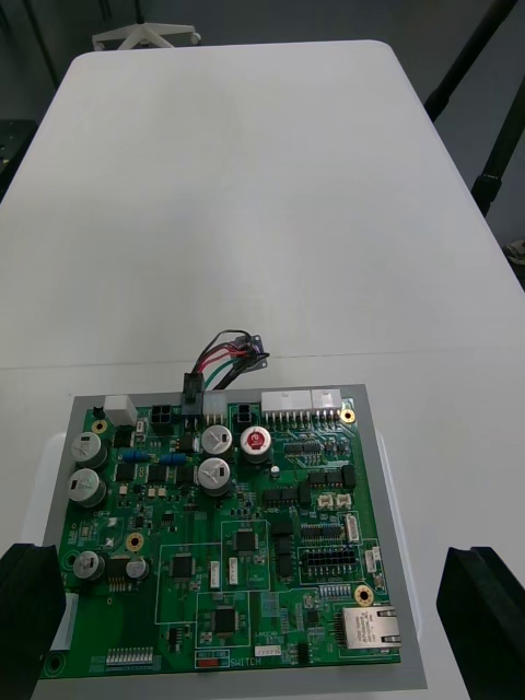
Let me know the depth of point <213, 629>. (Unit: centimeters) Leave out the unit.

21.1

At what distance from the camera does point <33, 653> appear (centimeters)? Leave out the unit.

8.2

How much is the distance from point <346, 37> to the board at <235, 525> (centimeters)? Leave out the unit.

352.0

